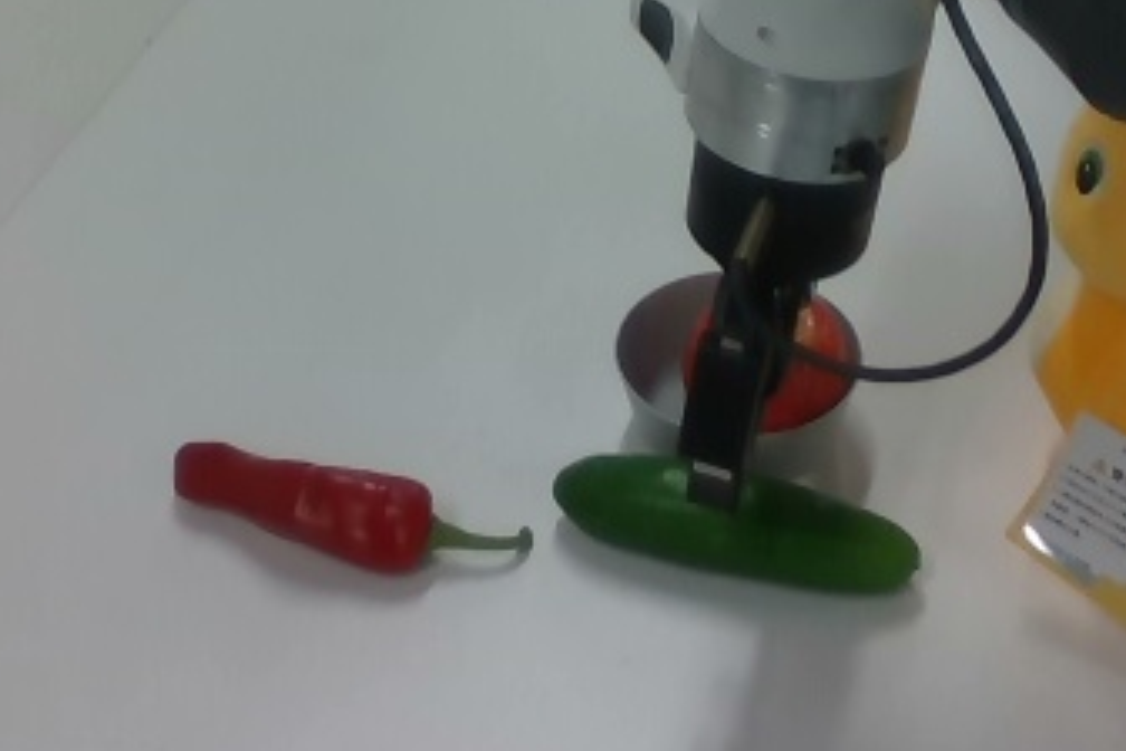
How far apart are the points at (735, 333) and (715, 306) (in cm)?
3.5
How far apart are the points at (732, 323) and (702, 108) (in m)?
0.091
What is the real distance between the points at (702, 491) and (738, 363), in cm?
8.4
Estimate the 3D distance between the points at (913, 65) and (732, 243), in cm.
10.2
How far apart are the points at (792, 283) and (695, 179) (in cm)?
5.5
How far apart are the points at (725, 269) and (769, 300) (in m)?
0.021
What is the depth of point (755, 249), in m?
0.788
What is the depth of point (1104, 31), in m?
0.671
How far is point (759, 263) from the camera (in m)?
0.791
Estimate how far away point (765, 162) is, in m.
0.757
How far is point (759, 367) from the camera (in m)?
0.783
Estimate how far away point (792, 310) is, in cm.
82.3
